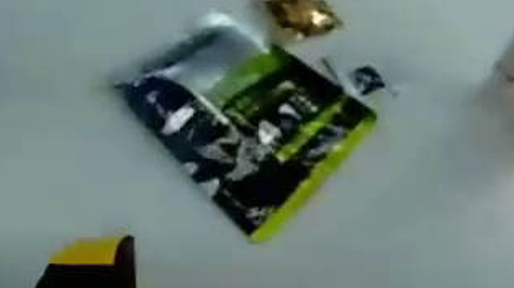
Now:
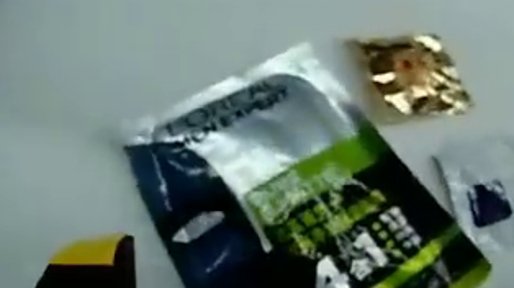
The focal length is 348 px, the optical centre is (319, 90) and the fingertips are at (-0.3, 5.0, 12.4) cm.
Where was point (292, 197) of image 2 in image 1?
[234, 91]
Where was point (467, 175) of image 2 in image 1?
[347, 66]
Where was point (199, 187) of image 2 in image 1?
[173, 96]
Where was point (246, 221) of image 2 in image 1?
[208, 110]
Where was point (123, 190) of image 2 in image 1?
[117, 112]
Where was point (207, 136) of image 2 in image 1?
[169, 68]
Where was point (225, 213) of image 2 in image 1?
[194, 109]
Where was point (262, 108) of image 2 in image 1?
[203, 46]
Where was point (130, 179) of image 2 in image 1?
[120, 103]
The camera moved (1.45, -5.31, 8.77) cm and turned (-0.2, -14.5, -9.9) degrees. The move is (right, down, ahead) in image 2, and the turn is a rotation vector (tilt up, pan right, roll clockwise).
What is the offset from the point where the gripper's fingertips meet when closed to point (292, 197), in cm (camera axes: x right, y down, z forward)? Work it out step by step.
Same point in image 1: (234, 91)
Lens distortion: small
Corrected for the turn = (234, 91) rotated by (0.2, 14.5, 9.9) degrees = (324, 83)
Shift in y = 83 - 197 = -114 px
Pixels from centre = 83 - 90 = -7 px
Depth = (focal length * move down - pixels from centre * move ahead) / shift = (348 * (-5.31) - (-7) * 8.77) / (-114) = (-1847.88 - (-61.39)) / (-114) = -1786.49 / (-114) = 15.7 cm
Right of the camera: about -1.3 cm
Down from the camera: about 5.0 cm
From the fingertips = (right, down, depth) - fingertips = (-1.3, 5.0, 15.7) - (-0.3, 5.0, 12.4) = (-1.0, 0.0, 3.3) cm
Would the fingertips close on that exact spot? no
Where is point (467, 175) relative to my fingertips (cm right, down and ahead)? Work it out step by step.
Same point in image 1: (347, 66)
Lens distortion: too large to triangulate
Depth: about 16.5 cm
Right of the camera: about 7.7 cm
Down from the camera: about 4.4 cm
From the fingertips = (right, down, depth) - fingertips = (7.7, 4.4, 16.5) - (-0.3, 5.0, 12.4) = (8.0, -0.6, 4.1) cm
Would the fingertips close on that exact spot? no
